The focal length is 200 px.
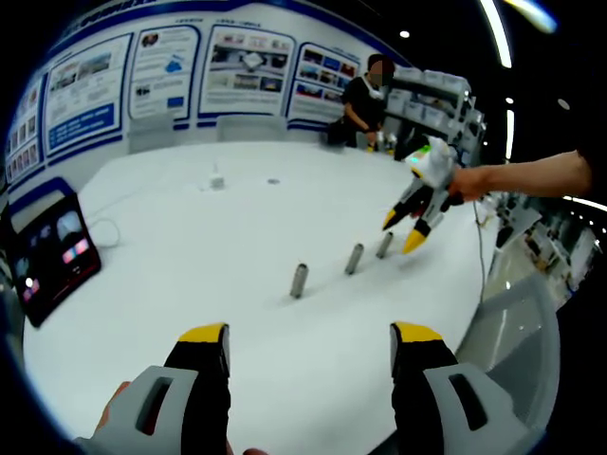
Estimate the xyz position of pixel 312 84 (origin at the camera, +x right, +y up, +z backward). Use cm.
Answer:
(7.0, 177.5, -195.8)

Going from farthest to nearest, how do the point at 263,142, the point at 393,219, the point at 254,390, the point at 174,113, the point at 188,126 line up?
1. the point at 188,126
2. the point at 174,113
3. the point at 263,142
4. the point at 393,219
5. the point at 254,390

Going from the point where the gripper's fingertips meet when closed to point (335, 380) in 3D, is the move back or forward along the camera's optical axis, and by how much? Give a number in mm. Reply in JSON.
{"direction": "forward", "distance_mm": 61}

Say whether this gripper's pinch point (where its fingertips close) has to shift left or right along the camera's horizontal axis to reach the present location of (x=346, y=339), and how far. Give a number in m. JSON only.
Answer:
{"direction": "right", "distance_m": 0.047}

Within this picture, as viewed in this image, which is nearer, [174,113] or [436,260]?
[436,260]

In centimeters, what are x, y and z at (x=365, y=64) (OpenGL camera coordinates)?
(83.4, 236.7, -202.9)

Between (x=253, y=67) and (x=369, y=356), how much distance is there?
2.348 m

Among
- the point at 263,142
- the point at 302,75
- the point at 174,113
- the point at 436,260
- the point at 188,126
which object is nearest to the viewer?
the point at 436,260

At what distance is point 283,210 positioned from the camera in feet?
1.463

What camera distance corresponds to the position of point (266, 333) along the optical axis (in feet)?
0.701

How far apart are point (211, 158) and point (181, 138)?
1.461 metres

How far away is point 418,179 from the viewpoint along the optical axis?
0.334m

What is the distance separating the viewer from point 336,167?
83.0 centimetres

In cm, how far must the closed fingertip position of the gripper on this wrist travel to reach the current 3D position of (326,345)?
12.7

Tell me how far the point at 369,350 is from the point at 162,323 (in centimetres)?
26.0

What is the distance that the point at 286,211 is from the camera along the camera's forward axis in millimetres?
446

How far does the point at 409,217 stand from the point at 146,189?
0.775 m

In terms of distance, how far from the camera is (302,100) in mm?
2035

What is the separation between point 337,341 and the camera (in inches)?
8.64

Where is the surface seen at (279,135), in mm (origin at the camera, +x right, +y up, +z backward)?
(-164, 580, -1100)

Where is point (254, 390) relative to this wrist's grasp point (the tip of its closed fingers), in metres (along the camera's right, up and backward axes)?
(-0.056, -0.102, -0.038)

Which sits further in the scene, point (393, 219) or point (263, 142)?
point (263, 142)

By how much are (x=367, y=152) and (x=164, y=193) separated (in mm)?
1428

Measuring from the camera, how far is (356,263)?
1.018 feet

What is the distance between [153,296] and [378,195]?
26.51 inches

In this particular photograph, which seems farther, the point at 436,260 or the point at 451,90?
the point at 451,90

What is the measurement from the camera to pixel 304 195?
1.741ft
